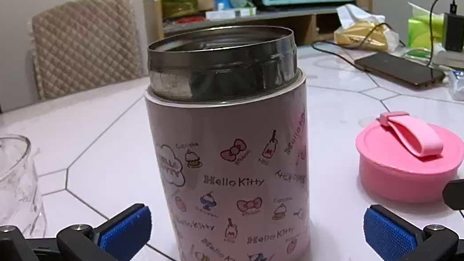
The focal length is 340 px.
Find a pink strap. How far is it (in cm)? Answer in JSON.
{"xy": [415, 134], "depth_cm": 22.7}
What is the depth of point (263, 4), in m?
1.21
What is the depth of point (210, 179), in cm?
15.0
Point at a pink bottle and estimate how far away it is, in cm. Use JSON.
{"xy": [227, 90], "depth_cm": 13.8}
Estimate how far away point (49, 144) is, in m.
0.37
